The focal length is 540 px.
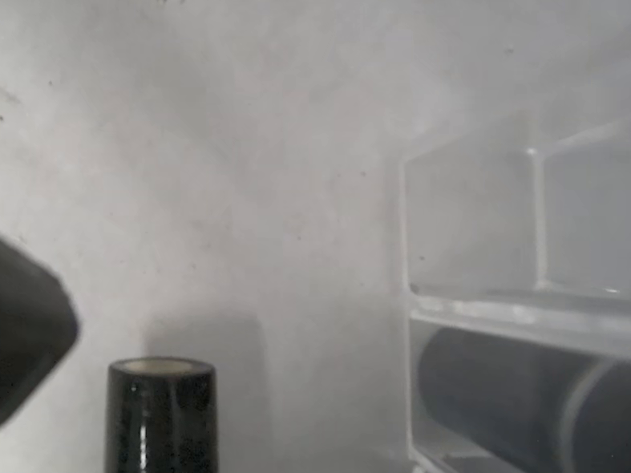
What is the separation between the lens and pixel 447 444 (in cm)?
11.5

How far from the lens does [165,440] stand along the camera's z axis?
74 mm

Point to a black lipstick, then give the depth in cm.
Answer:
(162, 445), 7.3 cm

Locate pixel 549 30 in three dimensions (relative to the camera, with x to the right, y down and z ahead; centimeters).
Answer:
(4.3, -3.8, 12.5)

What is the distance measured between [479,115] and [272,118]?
0.134ft

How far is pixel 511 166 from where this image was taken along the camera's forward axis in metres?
0.122

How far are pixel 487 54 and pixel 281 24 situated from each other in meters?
0.041

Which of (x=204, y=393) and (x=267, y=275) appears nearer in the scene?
(x=204, y=393)

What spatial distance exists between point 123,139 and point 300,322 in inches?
1.89

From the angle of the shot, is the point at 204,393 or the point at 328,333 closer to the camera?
the point at 204,393

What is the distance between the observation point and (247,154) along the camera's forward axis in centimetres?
10.7

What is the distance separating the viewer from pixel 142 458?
0.073 meters

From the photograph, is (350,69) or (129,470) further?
(350,69)

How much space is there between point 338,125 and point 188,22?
1.37 inches

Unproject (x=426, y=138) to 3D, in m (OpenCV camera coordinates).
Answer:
(0.020, -0.018, 0.117)

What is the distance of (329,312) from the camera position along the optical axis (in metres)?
0.110

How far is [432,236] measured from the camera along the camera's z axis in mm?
116

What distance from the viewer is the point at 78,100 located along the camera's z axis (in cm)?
9.8

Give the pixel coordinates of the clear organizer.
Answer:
(595,247)
